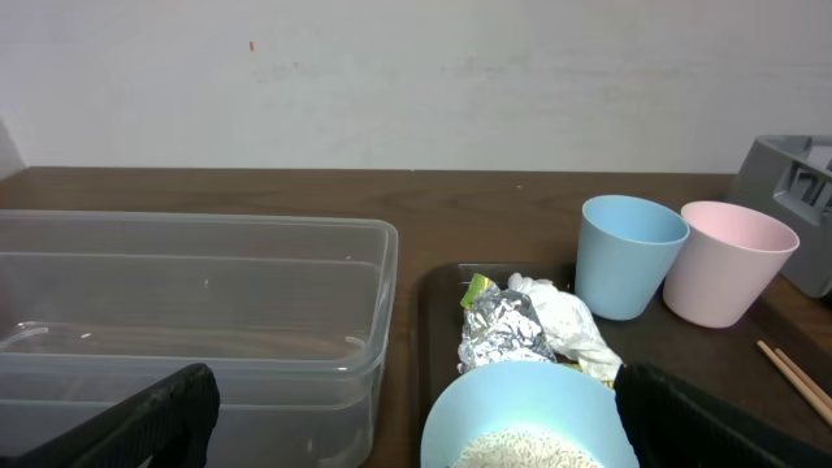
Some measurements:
Would a person facing the camera see the foil to the right of the cup?
yes
To keep clear of the foil, which way should the gripper head, left or right, from the camera's view?
left
Is the cup inside a full-height crop that spans from the image's right edge to the gripper?
yes
